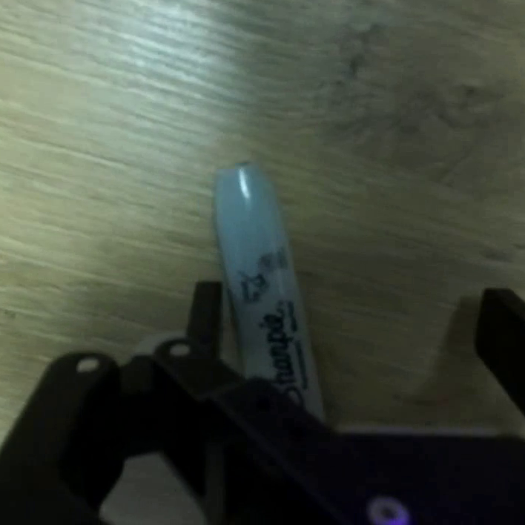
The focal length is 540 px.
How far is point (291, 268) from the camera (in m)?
0.159
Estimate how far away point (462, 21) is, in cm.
16.2
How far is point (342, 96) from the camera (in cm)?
16.3
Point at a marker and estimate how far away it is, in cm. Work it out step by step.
Location: (250, 227)
Edges: (231, 302), (298, 288)
Apparent size = √((298 - 231)² + (302 - 288)²) = 68 px
Real size ≈ 2.0 cm
Distance = focal length · real size / apparent size = 540 · 2.0 / 68 = 15.9 cm
